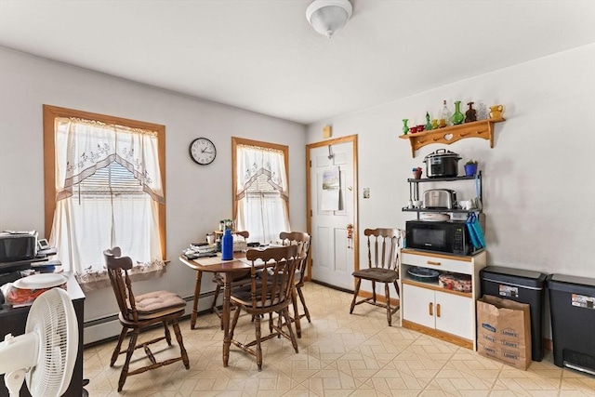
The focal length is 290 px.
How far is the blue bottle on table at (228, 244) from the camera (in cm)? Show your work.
Opposite edges: (227, 228), (227, 261)
Physical span ≈ 30.1 cm
Apparent span = 261 − 228 = 33 px
Depth = focal length × physical span / apparent span = 290 × 30.1 / 33 = 264.5 cm
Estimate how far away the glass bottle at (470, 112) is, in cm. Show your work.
Opposite edges: (470, 101), (470, 122)
Physical span ≈ 20.9 cm
Apparent span = 122 − 101 = 21 px
Depth = focal length × physical span / apparent span = 290 × 20.9 / 21 = 288.6 cm
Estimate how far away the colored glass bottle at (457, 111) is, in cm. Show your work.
Opposite edges: (458, 100), (458, 124)
Physical span ≈ 24.7 cm
Apparent span = 124 − 100 = 24 px
Depth = focal length × physical span / apparent span = 290 × 24.7 / 24 = 298.5 cm
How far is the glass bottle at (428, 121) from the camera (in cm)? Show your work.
Opposite edges: (428, 111), (428, 130)
Physical span ≈ 20.2 cm
Apparent span = 130 − 111 = 19 px
Depth = focal length × physical span / apparent span = 290 × 20.2 / 19 = 308.3 cm
